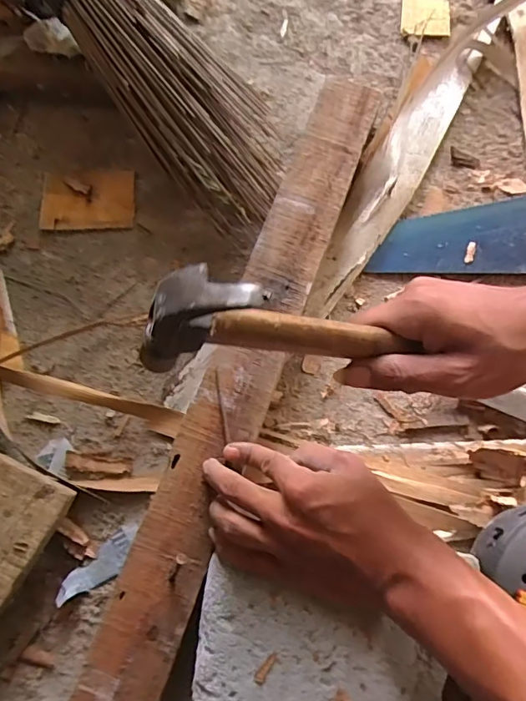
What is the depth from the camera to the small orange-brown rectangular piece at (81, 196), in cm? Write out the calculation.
Edges: (41, 200), (135, 200)
Physical size across the line of sight ≈ 9.3 cm
Apparent size = 135 - 41 = 94 px
Focal length ≈ 500 px
Distance from the camera = focal length × physical size / apparent size = 500 × 9.3 / 94 = 49.5 cm
